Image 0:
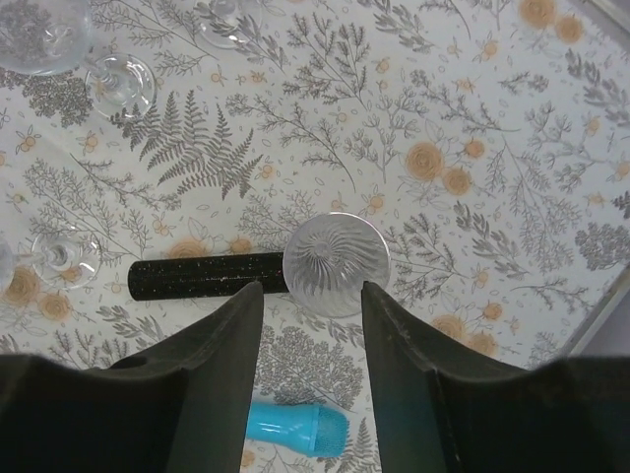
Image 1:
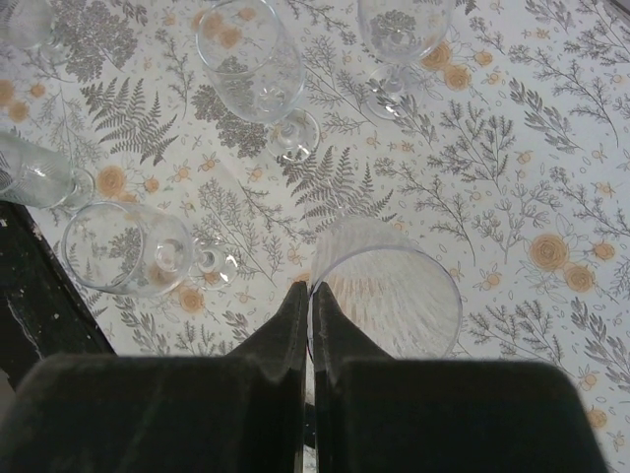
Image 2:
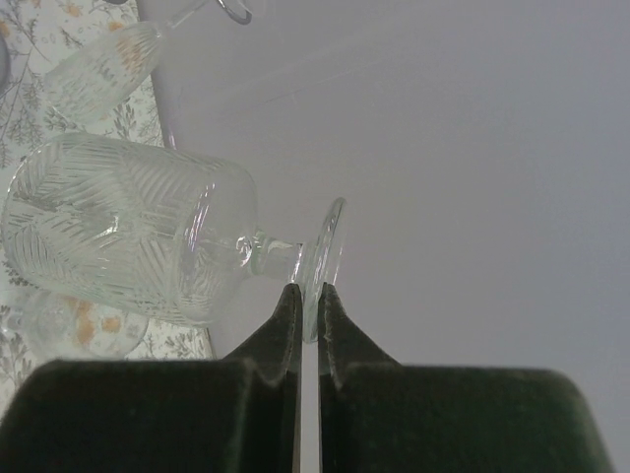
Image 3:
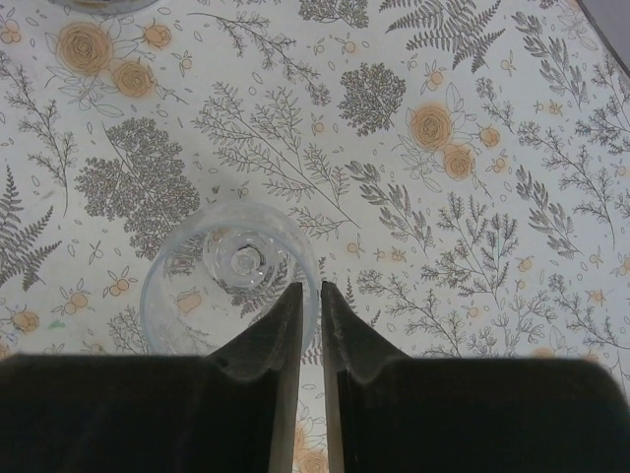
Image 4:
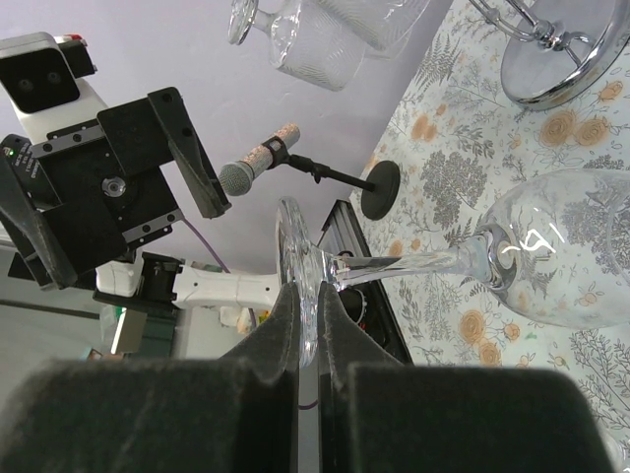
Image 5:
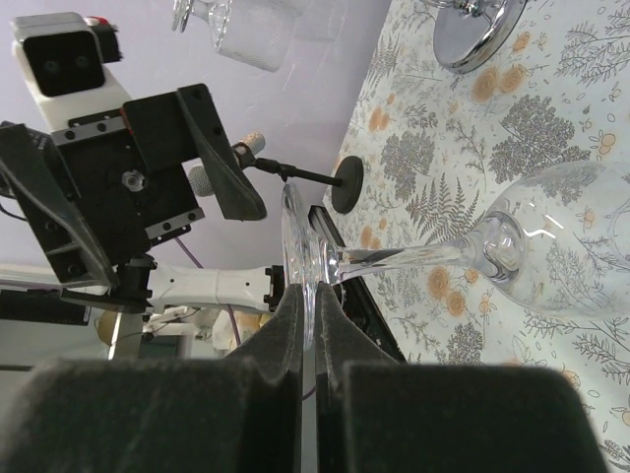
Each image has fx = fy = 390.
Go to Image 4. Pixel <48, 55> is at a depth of 25.6 centimetres.
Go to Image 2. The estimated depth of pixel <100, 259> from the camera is 13.0 centimetres.
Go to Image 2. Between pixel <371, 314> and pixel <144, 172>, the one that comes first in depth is pixel <144, 172>.
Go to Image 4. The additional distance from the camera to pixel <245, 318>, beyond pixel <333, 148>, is 31.7 centimetres.
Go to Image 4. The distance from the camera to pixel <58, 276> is 20.5 centimetres.
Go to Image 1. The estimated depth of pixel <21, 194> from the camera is 39.2 centimetres.
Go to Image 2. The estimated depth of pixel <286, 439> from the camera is 6.0 centimetres.
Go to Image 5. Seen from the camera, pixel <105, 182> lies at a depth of 26.8 centimetres.
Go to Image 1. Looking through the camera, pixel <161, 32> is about 50.3 centimetres away.
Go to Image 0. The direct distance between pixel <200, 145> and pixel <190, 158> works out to 1.6 centimetres.
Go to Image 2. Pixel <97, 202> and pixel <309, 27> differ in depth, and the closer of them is pixel <97, 202>.
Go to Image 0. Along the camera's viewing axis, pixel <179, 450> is 6.4 centimetres out.
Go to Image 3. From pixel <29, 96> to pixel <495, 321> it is 44.3 centimetres.
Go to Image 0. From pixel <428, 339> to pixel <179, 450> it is 5.7 centimetres.
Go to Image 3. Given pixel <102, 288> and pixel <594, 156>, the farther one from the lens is pixel <594, 156>.
